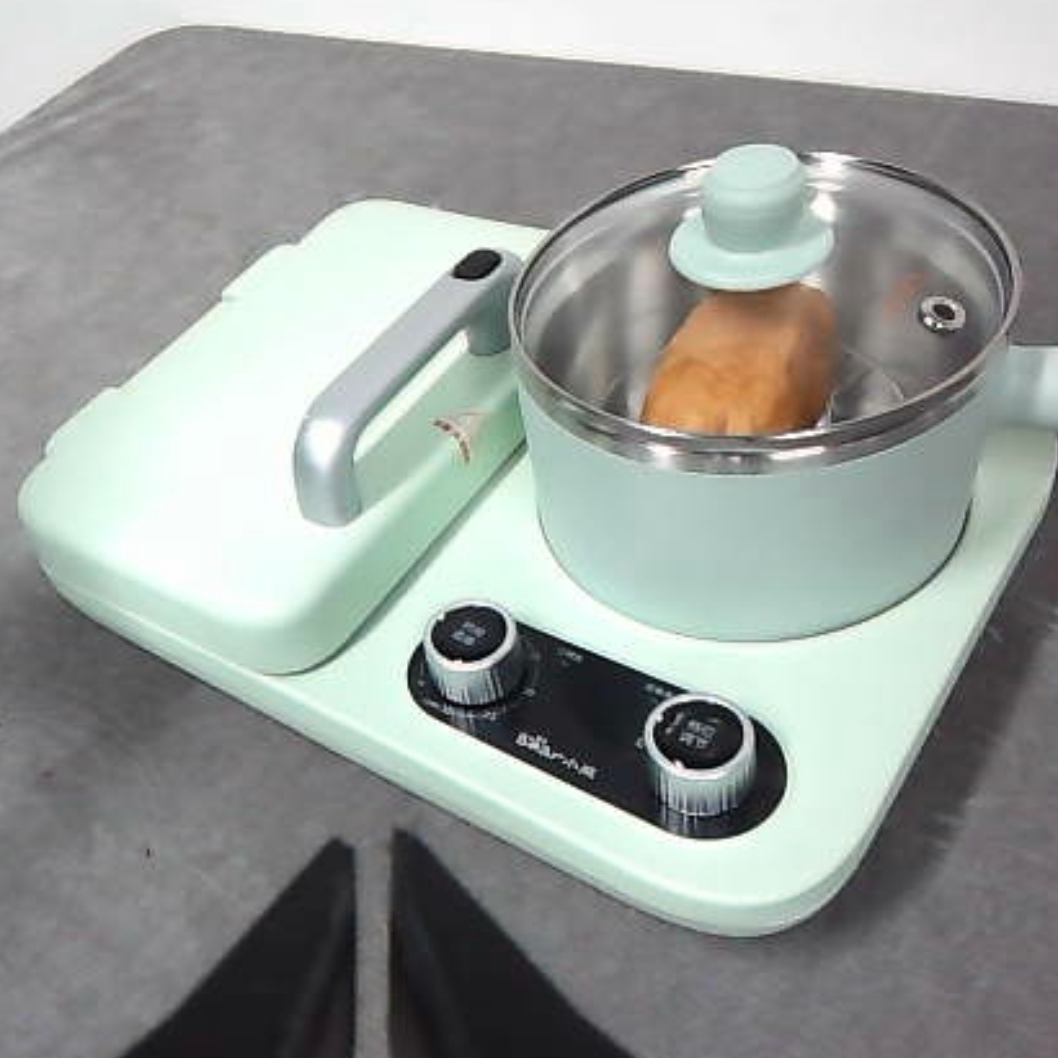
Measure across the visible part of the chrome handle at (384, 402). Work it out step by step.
True size ≈ 13.0 cm
Opposite edges: (297, 499), (517, 256)
Size in the image = √((517 − 297)² + (499 − 256)²) = 328 px
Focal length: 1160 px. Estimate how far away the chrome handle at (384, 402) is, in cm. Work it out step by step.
Depth = focal length × true size ÷ size in the image = 1160 × 13.0 ÷ 328 = 46.0 cm
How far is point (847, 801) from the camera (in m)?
0.351
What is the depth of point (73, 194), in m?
0.857
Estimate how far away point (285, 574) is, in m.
0.421
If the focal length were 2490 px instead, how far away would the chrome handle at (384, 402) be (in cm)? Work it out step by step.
Depth = focal length × true size ÷ size in the image = 2490 × 13.0 ÷ 328 = 98.7 cm
